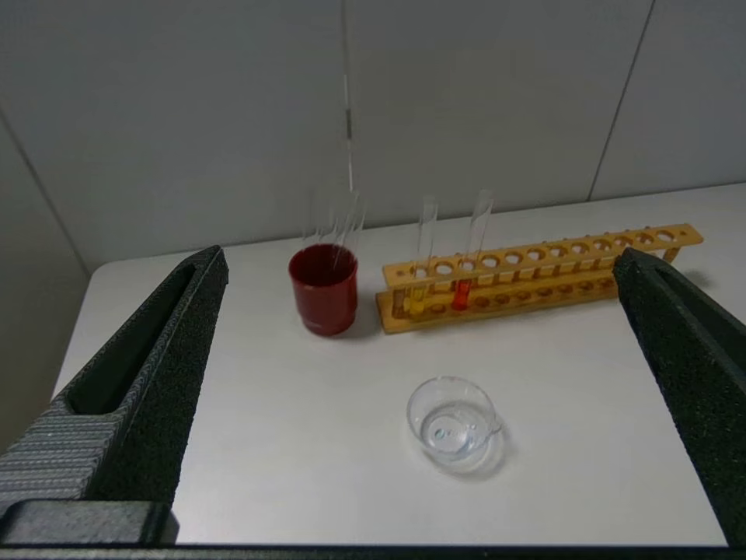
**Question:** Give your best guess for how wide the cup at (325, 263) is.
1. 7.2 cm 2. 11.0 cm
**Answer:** 1

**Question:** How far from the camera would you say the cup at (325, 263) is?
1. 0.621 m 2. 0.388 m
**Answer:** 1

